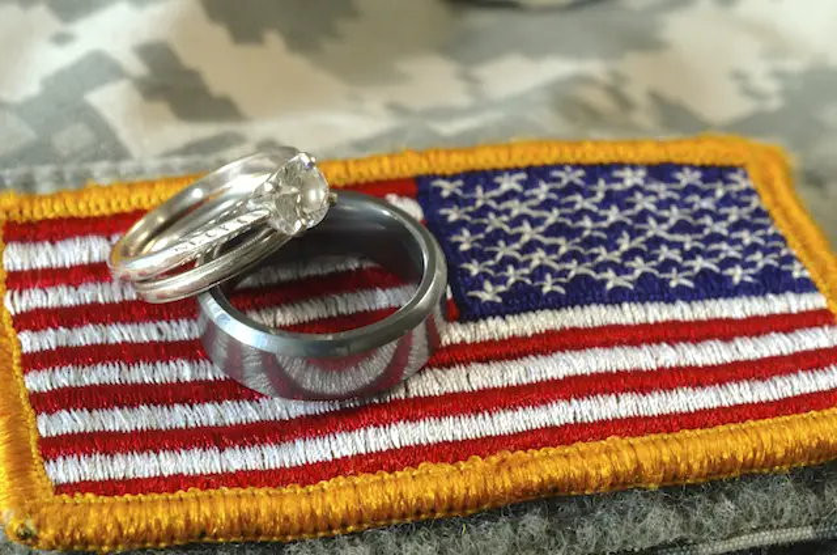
The diamond solitaire at (221,220) to point (55,363), how far? 20 millimetres
what is distance of point (202,355) to the camera 136 millimetres
Compute the depth of the gray metal ring at (344,348) in camera coordinates. 128 millimetres
How far is the diamond solitaire at (221,220) from me, looking through this camera? 137 millimetres
Let me know the depth of point (55,363). 134 millimetres
depth from camera for point (466,257) 146 millimetres
